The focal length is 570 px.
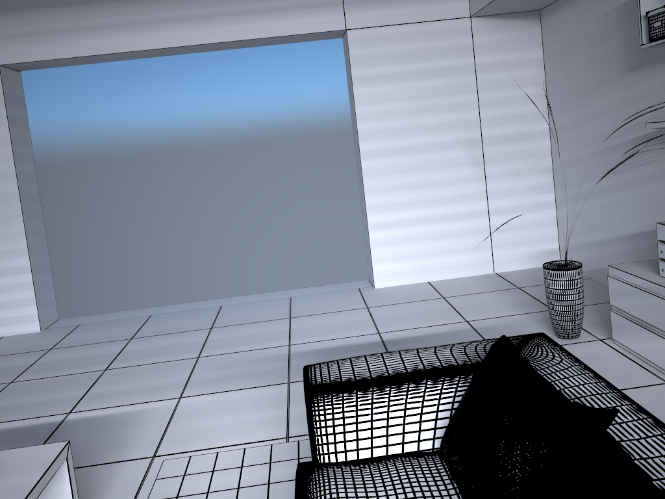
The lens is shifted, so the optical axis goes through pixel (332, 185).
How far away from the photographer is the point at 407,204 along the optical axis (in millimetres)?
4935

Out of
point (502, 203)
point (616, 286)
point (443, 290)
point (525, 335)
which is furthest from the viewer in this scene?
point (502, 203)

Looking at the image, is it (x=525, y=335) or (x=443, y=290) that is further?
(x=443, y=290)

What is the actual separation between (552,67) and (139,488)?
4229 millimetres

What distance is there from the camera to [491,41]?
489cm

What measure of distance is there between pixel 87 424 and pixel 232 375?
2.65 feet

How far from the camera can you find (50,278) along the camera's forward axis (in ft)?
16.8

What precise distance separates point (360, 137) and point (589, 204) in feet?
6.20

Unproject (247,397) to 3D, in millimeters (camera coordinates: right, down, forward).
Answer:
(-459, 1137, 3079)

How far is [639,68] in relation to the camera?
3.61 metres

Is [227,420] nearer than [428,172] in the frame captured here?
Yes

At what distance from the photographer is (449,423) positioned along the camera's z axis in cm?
171

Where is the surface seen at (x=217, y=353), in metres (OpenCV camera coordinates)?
(-0.76, 1.11, 3.81)

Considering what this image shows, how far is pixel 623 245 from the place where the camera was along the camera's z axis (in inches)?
159

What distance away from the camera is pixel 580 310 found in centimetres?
330

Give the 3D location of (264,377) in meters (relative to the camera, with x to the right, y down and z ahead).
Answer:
(-0.39, 1.11, 3.31)

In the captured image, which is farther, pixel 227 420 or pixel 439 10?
pixel 439 10

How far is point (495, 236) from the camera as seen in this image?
5010 millimetres

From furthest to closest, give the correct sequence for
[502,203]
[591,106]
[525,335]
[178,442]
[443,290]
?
1. [502,203]
2. [443,290]
3. [591,106]
4. [178,442]
5. [525,335]

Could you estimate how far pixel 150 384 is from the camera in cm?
341

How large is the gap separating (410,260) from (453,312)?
0.93 meters

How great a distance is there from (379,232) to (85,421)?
2708 millimetres

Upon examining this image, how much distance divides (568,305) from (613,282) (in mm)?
288
